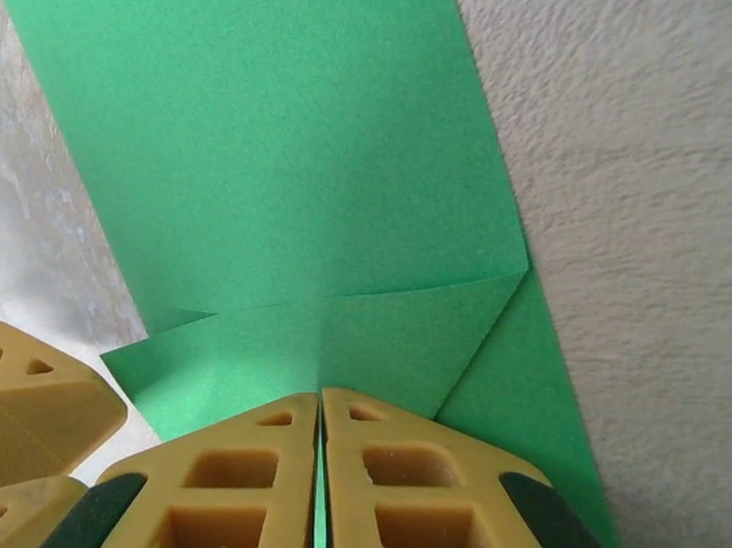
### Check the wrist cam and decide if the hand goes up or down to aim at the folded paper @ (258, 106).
Up

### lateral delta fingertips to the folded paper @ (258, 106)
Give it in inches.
Left by 0.4 inches

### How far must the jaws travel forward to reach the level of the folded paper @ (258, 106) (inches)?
0.4 inches

